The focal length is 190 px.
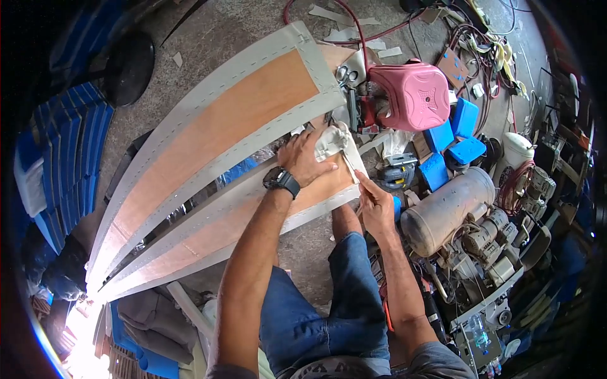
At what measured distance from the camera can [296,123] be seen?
361 millimetres

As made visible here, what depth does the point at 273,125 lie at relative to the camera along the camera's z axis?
0.355 meters

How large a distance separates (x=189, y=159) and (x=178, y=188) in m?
0.093

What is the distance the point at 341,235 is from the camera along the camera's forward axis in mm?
662

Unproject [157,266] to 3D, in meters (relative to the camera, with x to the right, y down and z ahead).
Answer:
(-0.632, 0.278, 0.588)

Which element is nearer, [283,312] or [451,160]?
[283,312]

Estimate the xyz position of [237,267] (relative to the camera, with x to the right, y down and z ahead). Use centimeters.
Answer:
(-11.3, 10.6, 27.5)

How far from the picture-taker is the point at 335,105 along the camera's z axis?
0.342 meters

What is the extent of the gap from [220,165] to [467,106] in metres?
1.093

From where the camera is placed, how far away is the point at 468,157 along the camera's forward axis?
0.761 m

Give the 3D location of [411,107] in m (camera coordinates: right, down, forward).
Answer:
(0.347, -0.315, 0.543)

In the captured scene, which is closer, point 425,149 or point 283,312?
point 283,312

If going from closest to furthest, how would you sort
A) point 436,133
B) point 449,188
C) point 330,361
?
1. point 330,361
2. point 436,133
3. point 449,188

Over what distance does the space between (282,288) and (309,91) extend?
0.557 m

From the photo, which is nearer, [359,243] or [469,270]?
[359,243]

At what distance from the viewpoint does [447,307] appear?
1633 mm

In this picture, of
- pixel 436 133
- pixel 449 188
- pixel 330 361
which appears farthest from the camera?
pixel 449 188

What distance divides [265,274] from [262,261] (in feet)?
0.087

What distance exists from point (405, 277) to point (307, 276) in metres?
1.224

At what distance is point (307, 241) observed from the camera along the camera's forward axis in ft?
3.896

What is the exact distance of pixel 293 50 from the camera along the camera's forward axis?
26.9cm

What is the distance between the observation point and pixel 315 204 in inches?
19.77

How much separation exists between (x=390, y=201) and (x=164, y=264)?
2.637ft
